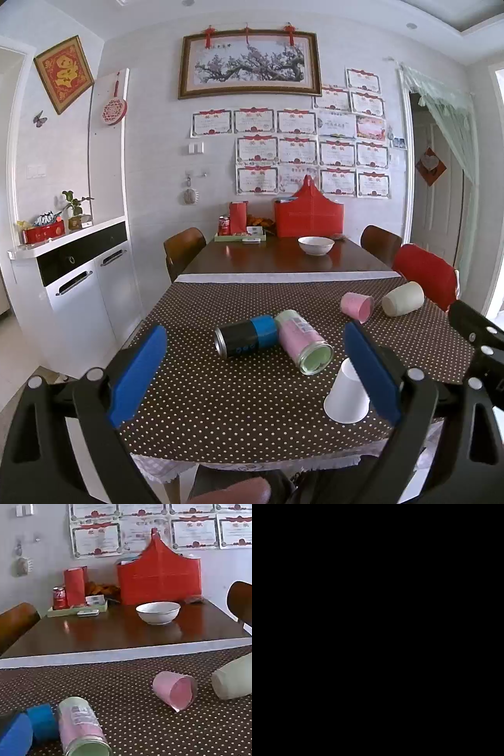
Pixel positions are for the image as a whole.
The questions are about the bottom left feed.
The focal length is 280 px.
A grasp on the pink cup @ (176, 690) requires a jaw opening of about 9 cm.
The beige cup @ (241, 675) appears at a camera distance of 51 cm.
